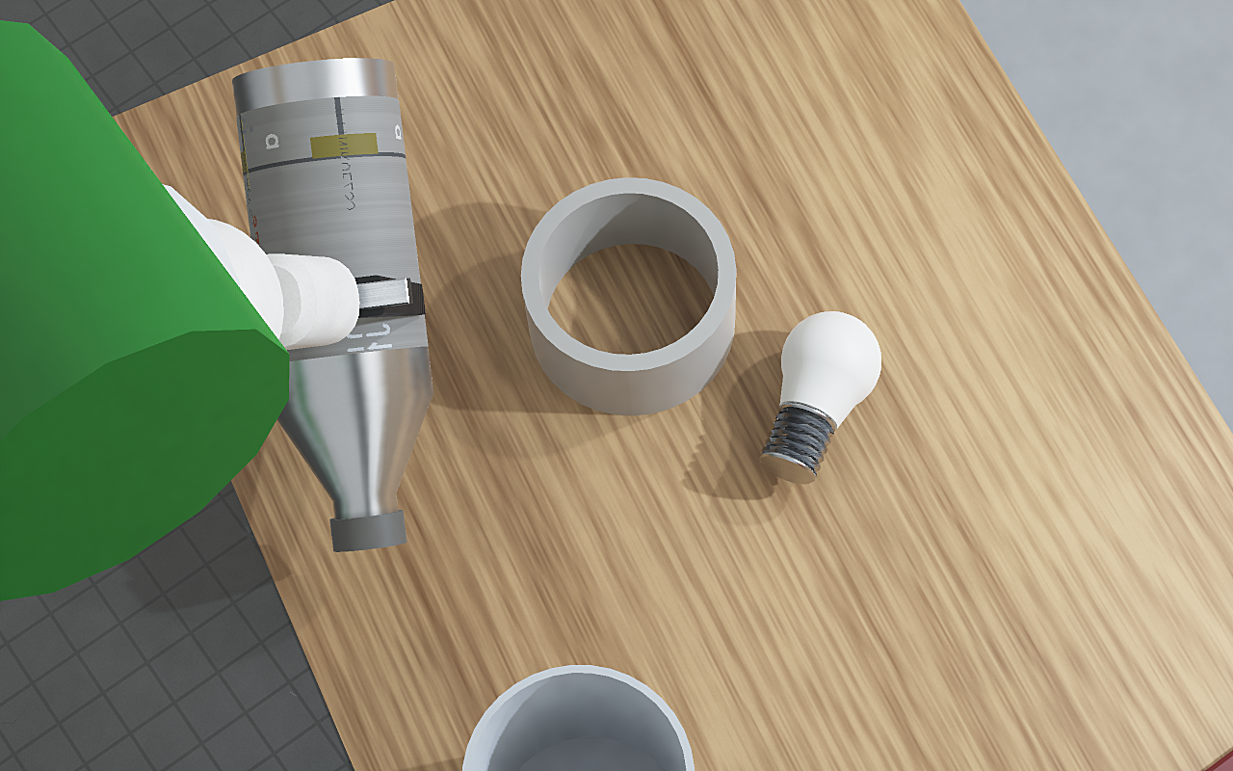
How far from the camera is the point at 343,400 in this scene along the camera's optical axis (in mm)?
887

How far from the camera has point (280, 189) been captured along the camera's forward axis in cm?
88.9

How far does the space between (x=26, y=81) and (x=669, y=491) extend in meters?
0.42

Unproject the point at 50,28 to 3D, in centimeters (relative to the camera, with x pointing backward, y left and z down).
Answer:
(-107.4, 26.9, -16.9)

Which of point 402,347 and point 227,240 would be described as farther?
point 402,347

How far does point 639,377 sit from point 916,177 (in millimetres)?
174

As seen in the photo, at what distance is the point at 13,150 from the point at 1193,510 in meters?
0.55

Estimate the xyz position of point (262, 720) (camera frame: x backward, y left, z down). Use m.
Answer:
(-0.936, 0.146, 0.138)

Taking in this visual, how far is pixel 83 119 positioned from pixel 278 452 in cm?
38.0

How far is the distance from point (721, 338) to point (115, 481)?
0.40 m

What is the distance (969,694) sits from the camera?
92.8cm

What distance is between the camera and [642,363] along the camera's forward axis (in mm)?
940

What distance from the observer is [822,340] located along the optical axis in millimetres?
947

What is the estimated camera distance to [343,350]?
887mm

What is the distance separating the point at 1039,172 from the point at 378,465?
0.34 metres

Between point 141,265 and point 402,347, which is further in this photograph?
point 402,347

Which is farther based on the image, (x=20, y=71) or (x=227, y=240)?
(x=227, y=240)

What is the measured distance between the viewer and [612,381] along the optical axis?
3.114ft

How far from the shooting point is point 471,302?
1007 mm

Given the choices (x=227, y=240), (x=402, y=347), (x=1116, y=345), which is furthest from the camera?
(x=1116, y=345)

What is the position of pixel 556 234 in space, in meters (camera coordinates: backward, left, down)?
(-0.971, 0.026, -0.065)

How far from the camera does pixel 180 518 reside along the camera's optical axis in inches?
25.77

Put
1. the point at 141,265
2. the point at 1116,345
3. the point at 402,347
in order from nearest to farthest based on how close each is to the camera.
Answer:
the point at 141,265 → the point at 402,347 → the point at 1116,345
